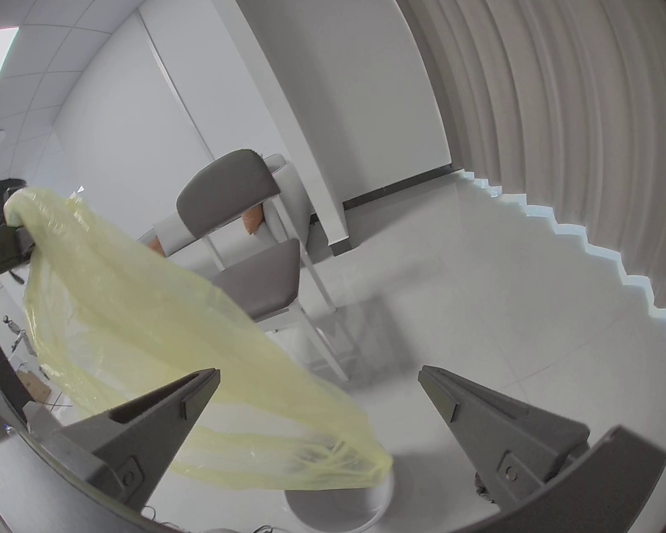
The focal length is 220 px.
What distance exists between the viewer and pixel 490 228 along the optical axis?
1043 mm

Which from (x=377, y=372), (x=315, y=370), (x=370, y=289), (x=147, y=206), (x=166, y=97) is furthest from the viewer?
(x=147, y=206)

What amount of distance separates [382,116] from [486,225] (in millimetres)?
1212

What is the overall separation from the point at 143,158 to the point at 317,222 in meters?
1.990

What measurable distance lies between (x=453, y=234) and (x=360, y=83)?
1.388 meters

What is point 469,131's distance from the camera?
1.270 m

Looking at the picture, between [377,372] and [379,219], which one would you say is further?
[379,219]

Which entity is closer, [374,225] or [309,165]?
[309,165]

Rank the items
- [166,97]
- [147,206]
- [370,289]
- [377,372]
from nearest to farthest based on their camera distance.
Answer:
[377,372] < [370,289] < [166,97] < [147,206]

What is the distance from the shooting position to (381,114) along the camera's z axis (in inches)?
61.61

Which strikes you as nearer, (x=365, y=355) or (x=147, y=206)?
(x=365, y=355)

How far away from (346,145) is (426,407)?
1.852 metres

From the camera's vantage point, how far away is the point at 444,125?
1.576m

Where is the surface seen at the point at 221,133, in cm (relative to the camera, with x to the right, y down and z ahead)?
(-97.6, -119.4, 159.7)

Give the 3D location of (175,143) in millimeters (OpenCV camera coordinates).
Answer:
(-1506, -1190, 1597)

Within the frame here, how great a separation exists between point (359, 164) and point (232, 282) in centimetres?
157.6

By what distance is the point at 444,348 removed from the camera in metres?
0.674

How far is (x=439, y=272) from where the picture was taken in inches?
37.77

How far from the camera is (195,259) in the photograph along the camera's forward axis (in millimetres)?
1411

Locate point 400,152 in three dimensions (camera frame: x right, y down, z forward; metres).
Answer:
(0.607, -0.993, 1.736)

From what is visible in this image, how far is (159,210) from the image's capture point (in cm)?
192.6

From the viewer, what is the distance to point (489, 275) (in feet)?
2.694

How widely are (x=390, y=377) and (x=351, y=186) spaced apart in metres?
1.650
